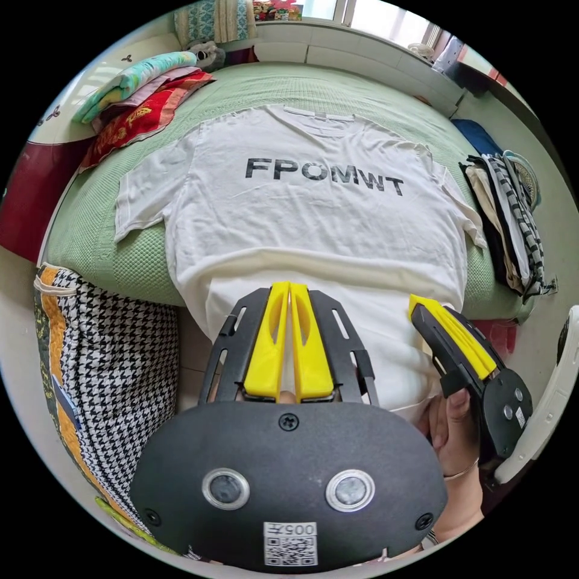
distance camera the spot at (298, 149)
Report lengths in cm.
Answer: Approx. 22.0 cm.
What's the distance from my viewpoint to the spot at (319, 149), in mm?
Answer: Approx. 223 mm.
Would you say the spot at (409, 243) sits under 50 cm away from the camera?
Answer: Yes.
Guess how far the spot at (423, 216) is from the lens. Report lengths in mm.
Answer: Approx. 218 mm.
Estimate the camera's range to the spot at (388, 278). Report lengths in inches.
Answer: Approx. 8.2 in.
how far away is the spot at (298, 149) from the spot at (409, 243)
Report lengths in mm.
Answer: Approx. 230 mm.
